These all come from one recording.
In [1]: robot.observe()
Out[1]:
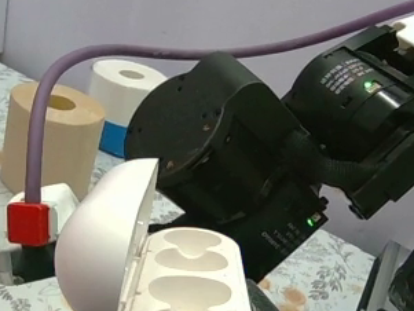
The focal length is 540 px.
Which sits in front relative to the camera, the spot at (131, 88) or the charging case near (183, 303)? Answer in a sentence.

Pretty sure it's the charging case near (183, 303).

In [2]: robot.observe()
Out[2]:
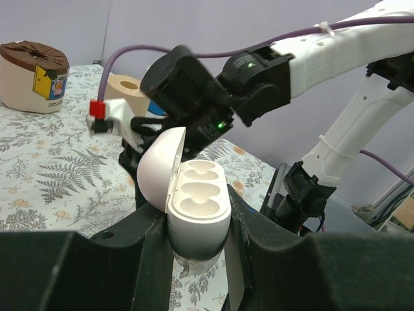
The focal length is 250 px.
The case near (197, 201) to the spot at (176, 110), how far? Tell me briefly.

Just about 0.21m.

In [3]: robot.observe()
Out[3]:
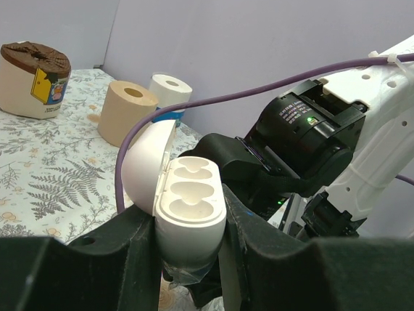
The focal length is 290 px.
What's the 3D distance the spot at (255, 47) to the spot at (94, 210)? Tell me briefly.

~0.56m

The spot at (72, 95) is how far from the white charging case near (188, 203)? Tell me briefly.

Roughly 0.69m.

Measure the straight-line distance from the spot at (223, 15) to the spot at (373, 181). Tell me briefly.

Estimated: 0.56m.

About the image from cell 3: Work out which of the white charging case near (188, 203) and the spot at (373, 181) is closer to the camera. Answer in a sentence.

The white charging case near (188, 203) is in front.

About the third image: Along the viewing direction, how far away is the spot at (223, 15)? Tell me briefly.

0.75m from the camera.

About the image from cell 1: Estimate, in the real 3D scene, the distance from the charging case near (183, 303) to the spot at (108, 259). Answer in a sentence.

They're about 0.02m apart.

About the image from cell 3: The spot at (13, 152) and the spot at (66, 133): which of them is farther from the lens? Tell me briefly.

The spot at (66, 133).

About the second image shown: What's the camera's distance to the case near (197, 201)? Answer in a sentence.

The depth is 0.10m.

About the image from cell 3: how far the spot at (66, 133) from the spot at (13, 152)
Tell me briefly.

About 0.12m, straight-line.

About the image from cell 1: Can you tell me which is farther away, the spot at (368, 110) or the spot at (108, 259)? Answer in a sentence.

The spot at (368, 110) is farther.

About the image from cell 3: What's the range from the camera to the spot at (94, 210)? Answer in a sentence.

Its depth is about 0.43m.

